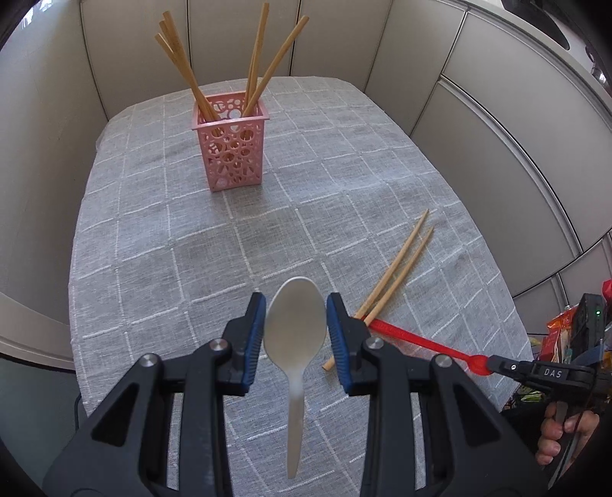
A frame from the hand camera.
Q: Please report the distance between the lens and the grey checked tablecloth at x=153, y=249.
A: 22.1 cm
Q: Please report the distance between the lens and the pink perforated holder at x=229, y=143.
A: 22.0 cm
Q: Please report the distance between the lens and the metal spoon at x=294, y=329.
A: 10.4 cm
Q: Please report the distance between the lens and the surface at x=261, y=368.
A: 18.2 cm
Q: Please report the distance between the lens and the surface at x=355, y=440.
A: 15.4 cm
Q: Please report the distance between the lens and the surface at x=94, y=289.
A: 18.6 cm
